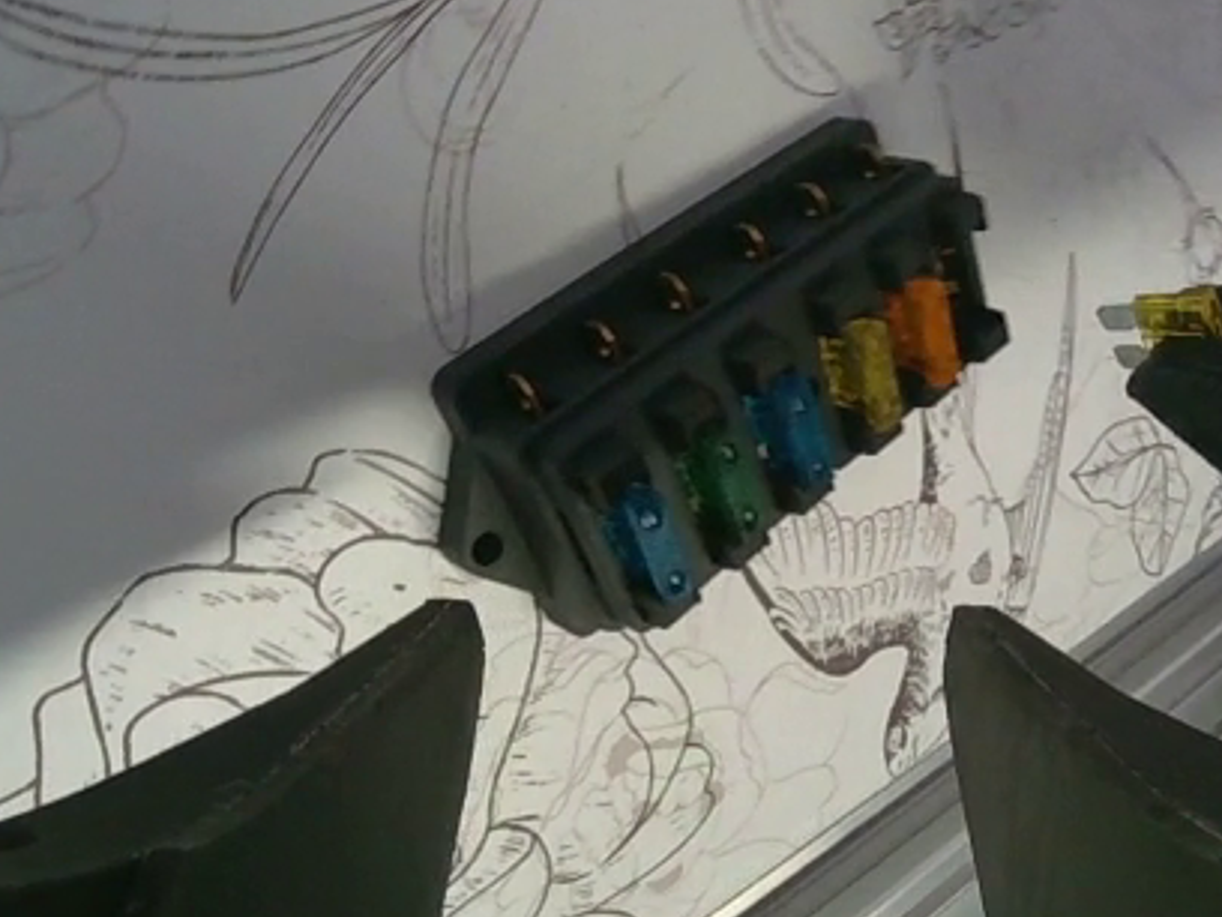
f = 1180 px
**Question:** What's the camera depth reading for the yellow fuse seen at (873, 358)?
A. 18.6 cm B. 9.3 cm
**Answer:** A

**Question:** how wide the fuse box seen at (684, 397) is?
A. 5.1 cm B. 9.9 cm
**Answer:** A

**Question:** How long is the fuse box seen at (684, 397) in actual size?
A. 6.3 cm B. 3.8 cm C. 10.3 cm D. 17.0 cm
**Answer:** C

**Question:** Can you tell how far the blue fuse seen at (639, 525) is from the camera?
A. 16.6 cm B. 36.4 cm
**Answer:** A

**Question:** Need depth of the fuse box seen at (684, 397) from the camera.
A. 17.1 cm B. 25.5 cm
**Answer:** A

